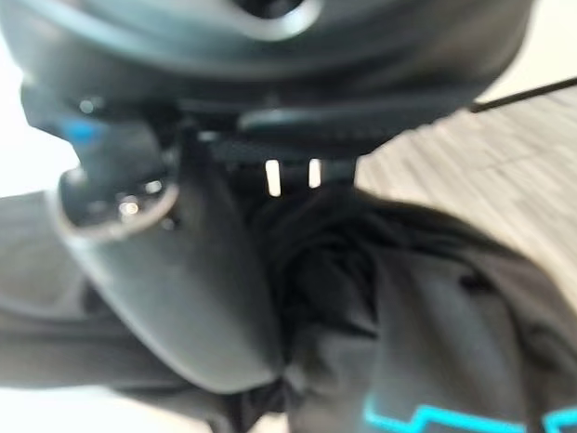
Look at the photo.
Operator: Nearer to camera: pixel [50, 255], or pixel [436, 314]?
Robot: pixel [436, 314]
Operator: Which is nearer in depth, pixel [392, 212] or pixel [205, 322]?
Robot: pixel [205, 322]
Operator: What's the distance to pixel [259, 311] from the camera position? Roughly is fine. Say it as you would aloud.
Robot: seventy-one millimetres
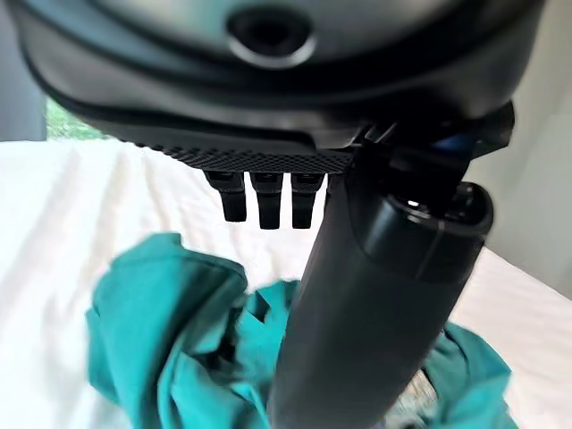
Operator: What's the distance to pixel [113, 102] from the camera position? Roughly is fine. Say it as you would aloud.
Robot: fifty-one millimetres
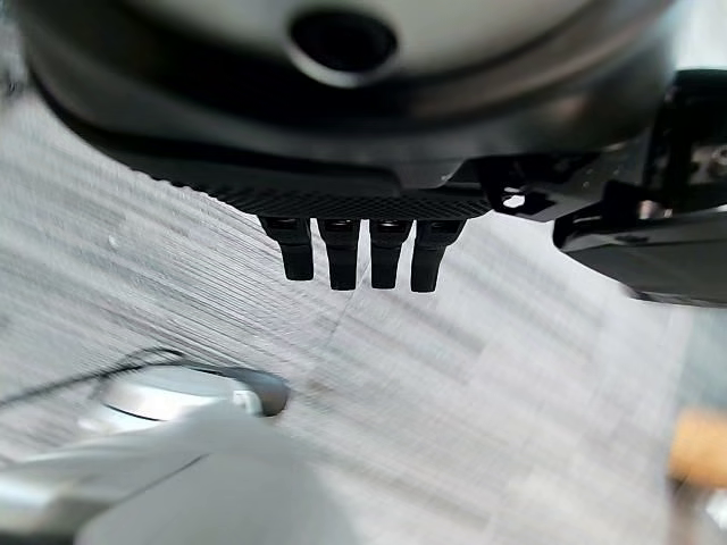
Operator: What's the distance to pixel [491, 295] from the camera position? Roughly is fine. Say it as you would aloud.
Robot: six hundred seventy-four millimetres
